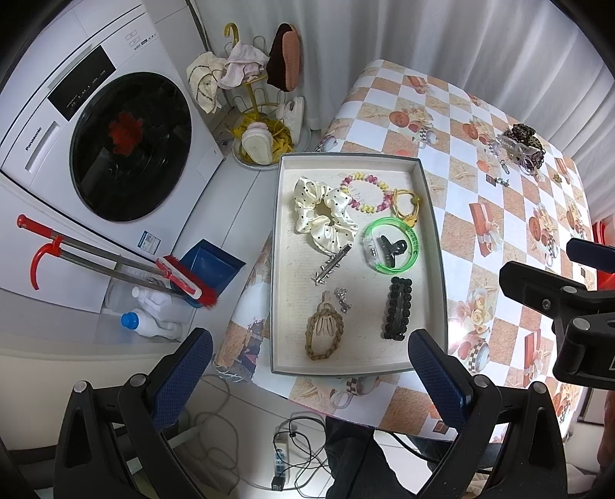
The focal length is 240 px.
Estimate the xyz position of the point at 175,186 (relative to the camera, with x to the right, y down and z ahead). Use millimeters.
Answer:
(-528, -298, 791)

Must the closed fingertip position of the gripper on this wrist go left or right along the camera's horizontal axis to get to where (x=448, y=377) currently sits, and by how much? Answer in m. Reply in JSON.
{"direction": "right", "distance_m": 0.050}

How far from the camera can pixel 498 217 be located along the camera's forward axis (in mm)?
317

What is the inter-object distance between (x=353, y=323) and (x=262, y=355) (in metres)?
0.123

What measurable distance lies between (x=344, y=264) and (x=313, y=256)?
1.65 inches

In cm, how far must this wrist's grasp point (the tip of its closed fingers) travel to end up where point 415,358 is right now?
6.1

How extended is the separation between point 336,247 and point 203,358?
23.1cm

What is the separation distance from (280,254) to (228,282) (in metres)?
0.651

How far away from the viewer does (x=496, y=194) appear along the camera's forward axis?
330 millimetres

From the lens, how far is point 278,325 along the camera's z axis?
0.289 metres

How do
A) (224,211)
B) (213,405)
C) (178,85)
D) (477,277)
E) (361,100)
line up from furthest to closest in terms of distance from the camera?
1. (224,211)
2. (213,405)
3. (178,85)
4. (361,100)
5. (477,277)

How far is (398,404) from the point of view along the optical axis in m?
0.256

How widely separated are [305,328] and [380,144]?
1.052 ft

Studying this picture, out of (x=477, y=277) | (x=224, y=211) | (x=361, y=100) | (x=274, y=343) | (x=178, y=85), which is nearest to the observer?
(x=274, y=343)

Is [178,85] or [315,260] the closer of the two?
[315,260]

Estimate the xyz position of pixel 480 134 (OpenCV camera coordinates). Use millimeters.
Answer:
(383, -289, 373)

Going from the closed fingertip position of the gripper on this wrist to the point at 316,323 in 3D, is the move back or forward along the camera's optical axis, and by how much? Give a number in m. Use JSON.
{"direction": "forward", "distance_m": 0.156}

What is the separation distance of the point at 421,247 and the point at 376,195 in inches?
3.92

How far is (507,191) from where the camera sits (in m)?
0.330

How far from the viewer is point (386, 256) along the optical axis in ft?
0.999

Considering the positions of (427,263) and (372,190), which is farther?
(372,190)

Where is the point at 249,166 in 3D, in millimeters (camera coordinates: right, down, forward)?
(-284, -449, 1015)

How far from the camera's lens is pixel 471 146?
36.2cm

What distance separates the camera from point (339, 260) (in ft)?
0.986

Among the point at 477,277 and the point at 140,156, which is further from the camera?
the point at 140,156

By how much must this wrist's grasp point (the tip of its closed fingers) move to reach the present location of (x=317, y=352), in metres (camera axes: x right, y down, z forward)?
(0.009, 0.076, 0.146)

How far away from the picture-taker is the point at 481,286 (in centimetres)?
28.9
